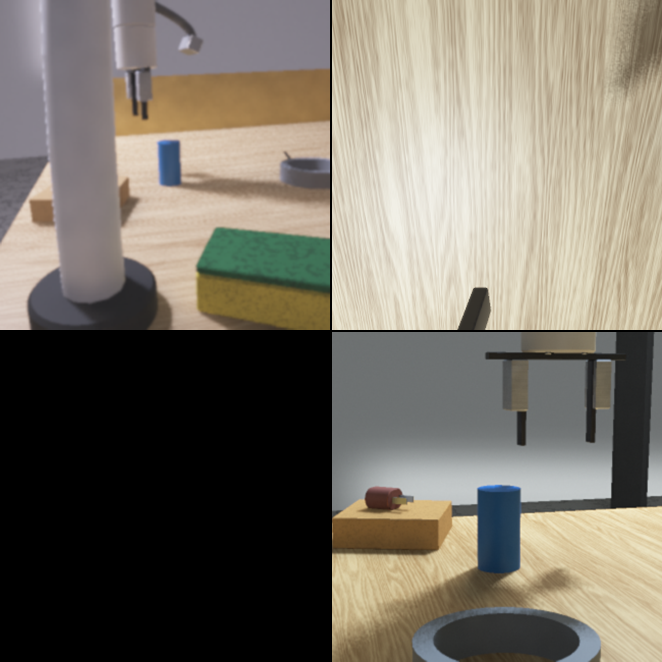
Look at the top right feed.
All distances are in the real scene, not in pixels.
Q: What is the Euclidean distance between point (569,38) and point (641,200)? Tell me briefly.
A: About 95 millimetres, straight-line.
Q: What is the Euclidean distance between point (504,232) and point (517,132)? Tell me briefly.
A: About 63 millimetres, straight-line.
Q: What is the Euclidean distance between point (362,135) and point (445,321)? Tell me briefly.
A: About 133 millimetres, straight-line.
